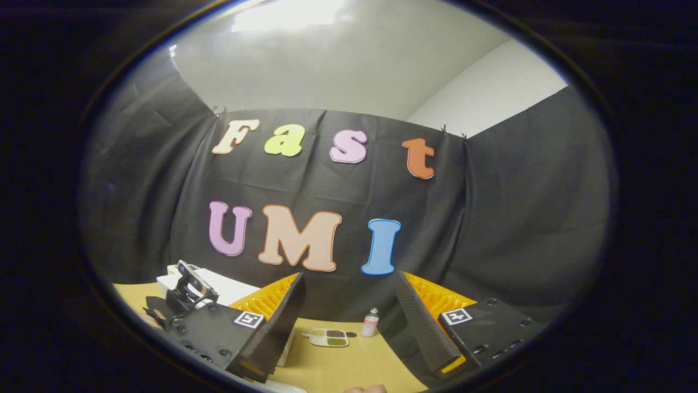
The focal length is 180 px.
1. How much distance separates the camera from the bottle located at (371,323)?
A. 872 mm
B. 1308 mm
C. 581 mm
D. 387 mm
C. 581 mm
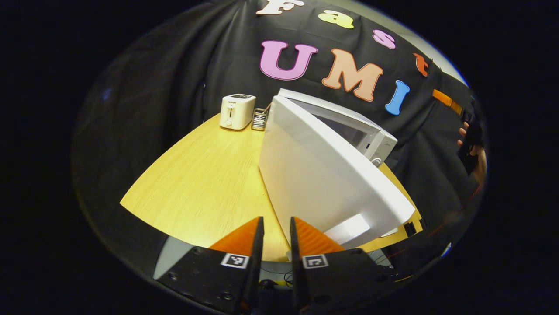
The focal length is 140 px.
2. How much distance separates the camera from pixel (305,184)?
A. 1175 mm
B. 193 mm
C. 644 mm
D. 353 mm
B. 193 mm
